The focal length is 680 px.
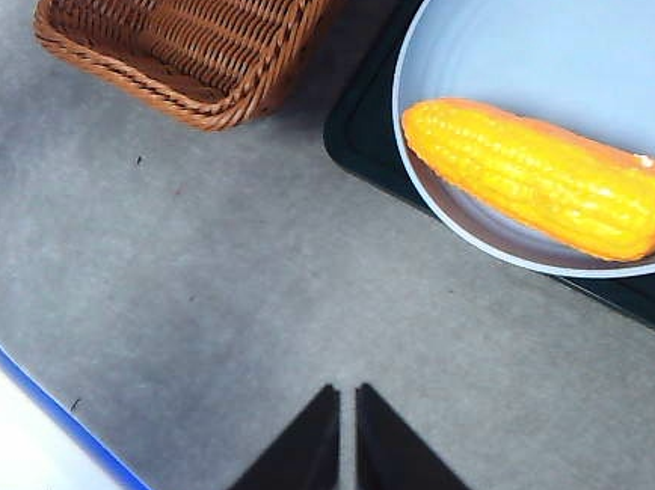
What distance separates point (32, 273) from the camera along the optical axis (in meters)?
0.458

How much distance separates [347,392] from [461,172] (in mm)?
219

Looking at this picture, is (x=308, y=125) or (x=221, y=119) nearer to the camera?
(x=221, y=119)

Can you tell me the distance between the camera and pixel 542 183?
0.291 metres

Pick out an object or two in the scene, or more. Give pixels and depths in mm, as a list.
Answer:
- plate (634, 17): 338 mm
- basket (204, 17): 448 mm
- corn (544, 177): 291 mm

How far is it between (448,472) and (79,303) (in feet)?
1.267

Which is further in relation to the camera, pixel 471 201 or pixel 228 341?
pixel 228 341

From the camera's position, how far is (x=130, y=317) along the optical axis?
1.363 ft

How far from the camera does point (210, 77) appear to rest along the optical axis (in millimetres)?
429

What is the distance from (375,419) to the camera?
0.336 feet

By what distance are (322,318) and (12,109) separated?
31.0 centimetres

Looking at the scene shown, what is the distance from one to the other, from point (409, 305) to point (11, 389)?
26.1 centimetres

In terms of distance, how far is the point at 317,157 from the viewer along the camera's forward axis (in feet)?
1.300

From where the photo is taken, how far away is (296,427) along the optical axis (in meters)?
0.101

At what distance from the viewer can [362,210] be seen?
0.374 meters

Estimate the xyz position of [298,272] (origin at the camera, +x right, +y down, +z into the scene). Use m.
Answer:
(-0.016, 0.015, 0.379)

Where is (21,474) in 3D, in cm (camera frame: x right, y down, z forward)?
(-18.0, 13.5, 40.9)

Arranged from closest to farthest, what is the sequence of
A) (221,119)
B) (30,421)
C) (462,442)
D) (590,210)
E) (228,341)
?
(590,210) < (462,442) < (221,119) < (228,341) < (30,421)
